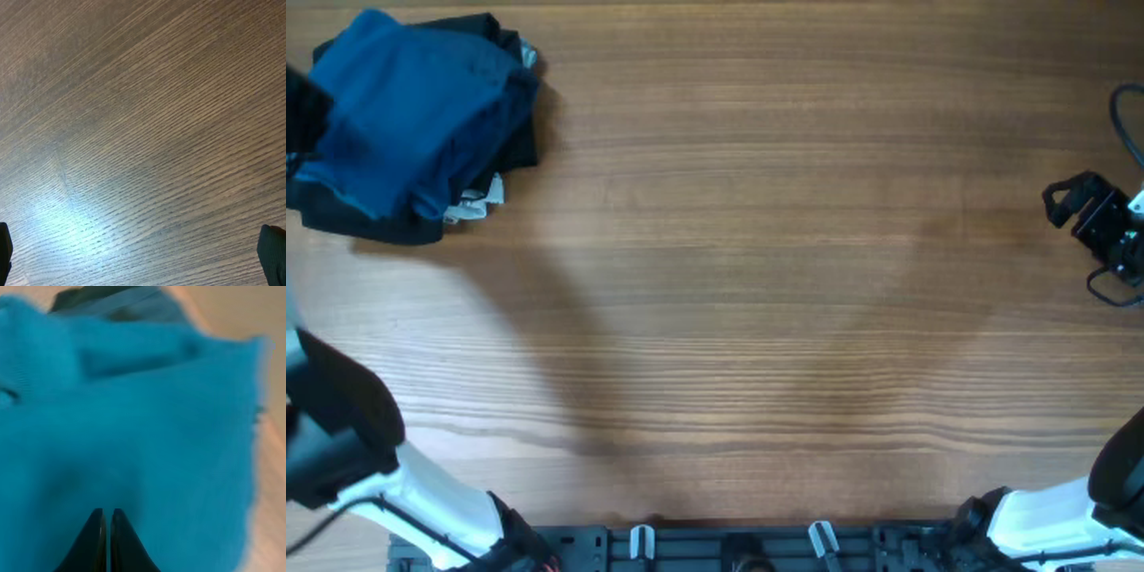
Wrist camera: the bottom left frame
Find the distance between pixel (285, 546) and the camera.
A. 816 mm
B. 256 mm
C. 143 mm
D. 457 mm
D. 457 mm
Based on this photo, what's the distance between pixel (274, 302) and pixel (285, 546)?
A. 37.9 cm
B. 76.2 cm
A. 37.9 cm
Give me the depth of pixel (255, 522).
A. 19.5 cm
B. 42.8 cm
B. 42.8 cm
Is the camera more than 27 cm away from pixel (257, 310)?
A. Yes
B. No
A. Yes
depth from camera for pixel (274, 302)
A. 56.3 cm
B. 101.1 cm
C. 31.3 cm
C. 31.3 cm
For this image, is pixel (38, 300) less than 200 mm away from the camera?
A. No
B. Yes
A. No
